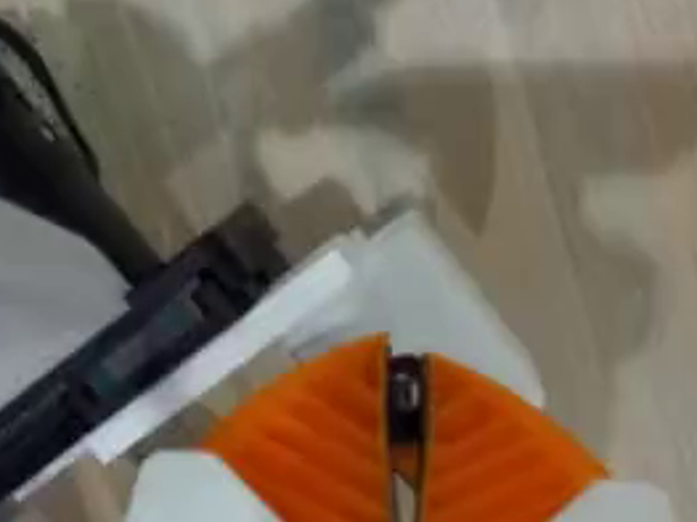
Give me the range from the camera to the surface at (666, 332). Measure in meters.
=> 0.387 m
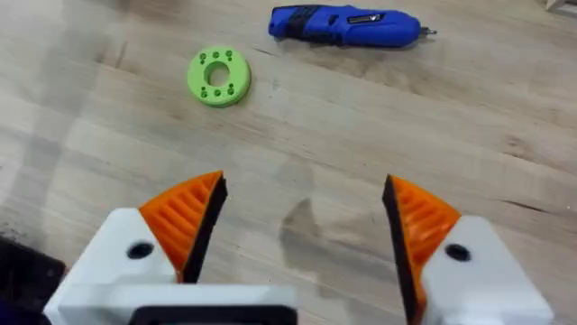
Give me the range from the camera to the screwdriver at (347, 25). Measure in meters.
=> 0.439 m
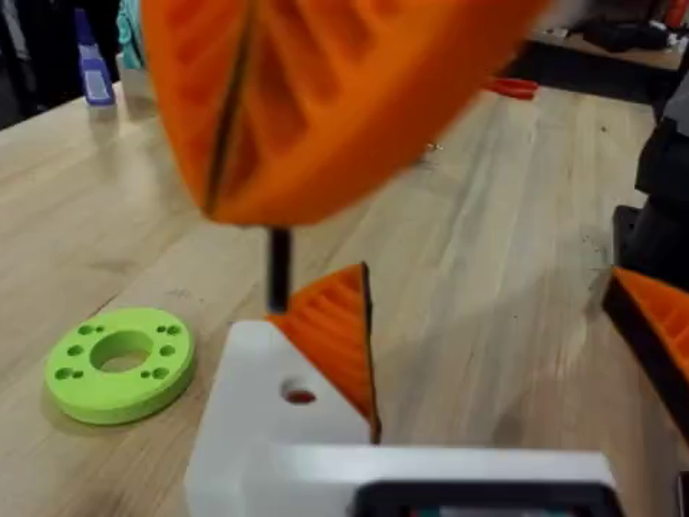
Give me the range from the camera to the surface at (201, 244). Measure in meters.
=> 0.479 m
